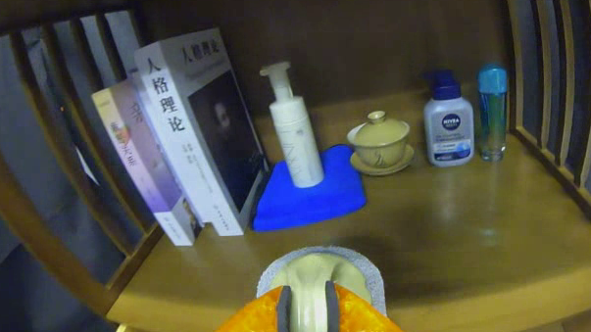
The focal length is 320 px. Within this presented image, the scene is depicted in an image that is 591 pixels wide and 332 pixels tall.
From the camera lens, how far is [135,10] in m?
0.397

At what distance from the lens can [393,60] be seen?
40.6 centimetres

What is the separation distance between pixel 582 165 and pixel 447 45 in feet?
0.843

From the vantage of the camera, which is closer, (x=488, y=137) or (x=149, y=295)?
(x=149, y=295)

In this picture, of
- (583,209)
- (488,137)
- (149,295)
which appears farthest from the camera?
(488,137)

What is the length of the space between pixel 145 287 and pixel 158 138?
0.653 feet

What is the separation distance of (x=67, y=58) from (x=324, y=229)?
385mm

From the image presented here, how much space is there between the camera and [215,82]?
14.61 inches

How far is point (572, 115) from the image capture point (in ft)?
0.800

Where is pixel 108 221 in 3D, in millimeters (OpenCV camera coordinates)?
(-221, 75, 328)

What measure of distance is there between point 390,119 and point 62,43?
43.5 cm

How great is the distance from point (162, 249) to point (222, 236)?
89 mm

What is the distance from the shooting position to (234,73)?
45.1 cm

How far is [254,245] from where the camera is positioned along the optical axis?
0.353m

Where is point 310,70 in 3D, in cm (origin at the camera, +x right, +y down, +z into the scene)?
(2.0, -15.5, 43.4)

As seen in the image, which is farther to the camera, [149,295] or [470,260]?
[149,295]

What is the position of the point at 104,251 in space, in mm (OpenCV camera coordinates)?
(-566, 287, 796)

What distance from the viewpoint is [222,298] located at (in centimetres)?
28.8

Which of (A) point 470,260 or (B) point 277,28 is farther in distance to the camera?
(B) point 277,28

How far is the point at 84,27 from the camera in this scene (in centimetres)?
31.2

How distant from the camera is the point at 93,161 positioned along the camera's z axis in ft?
1.096

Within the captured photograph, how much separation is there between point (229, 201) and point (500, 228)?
0.291 m

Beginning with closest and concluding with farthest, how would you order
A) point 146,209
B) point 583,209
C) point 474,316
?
1. point 474,316
2. point 583,209
3. point 146,209
